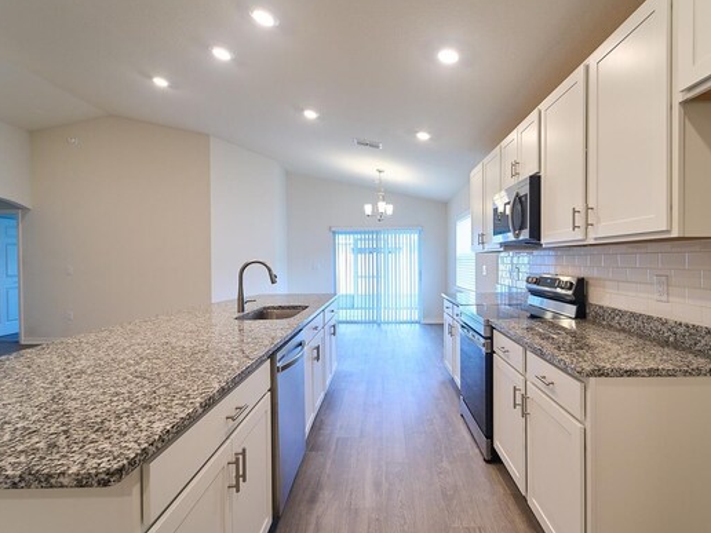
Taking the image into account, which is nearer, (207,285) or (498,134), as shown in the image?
(498,134)

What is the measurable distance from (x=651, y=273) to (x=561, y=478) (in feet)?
3.29

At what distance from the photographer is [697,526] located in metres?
1.10

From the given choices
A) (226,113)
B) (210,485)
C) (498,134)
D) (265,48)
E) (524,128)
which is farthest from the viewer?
(226,113)

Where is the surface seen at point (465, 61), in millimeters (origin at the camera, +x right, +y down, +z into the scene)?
(716, -1320, 2416)

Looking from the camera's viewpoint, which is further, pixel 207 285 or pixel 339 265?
pixel 339 265

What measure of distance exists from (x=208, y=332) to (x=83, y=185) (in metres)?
5.68

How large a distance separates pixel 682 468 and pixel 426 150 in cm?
394

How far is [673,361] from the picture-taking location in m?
1.20

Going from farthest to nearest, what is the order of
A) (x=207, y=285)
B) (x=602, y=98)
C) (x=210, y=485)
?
(x=207, y=285), (x=602, y=98), (x=210, y=485)

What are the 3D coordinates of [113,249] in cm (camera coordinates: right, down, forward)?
(-364, -24, 602)

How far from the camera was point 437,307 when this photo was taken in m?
7.62

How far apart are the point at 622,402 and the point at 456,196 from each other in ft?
19.0

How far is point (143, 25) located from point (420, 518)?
397 cm

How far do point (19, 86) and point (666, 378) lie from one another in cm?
676

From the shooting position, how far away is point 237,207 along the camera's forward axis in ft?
20.6

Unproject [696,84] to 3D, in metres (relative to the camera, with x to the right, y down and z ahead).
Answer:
(1.02, -0.54, 1.07)

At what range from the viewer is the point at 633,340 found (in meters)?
1.52

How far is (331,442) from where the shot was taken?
2.56 metres

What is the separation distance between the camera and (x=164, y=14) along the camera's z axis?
2957 mm

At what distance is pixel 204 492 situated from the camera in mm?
1015

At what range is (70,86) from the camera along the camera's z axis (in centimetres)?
488
